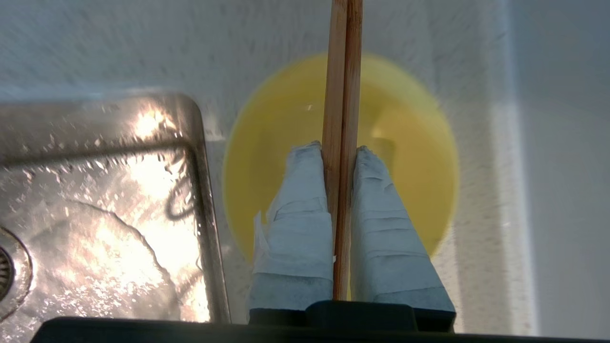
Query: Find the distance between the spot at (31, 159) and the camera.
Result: The depth is 32.5 centimeters.
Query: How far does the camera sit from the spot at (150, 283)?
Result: 36.0 centimeters.
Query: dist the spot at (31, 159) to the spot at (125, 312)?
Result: Somewhere around 19.7 centimeters.
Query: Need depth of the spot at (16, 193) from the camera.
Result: About 32.9 centimeters.
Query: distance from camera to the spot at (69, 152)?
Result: Estimated at 33.1 centimeters.
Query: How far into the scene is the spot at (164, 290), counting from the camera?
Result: 36.4 centimeters.
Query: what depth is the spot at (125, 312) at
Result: Looks like 35.3 centimeters.
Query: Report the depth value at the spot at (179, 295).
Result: 36.8 centimeters.
